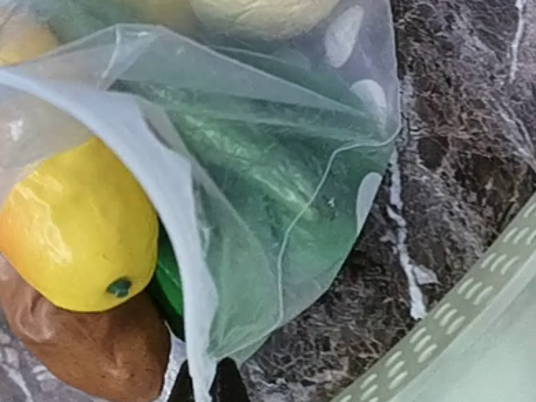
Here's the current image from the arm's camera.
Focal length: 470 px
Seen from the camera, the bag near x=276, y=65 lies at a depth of 19.6 centimeters.
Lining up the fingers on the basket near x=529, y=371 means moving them 15.7 centimeters right and 9.0 centimeters down.
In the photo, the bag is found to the right of the gripper.
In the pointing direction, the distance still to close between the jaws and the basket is 4.6 centimeters.
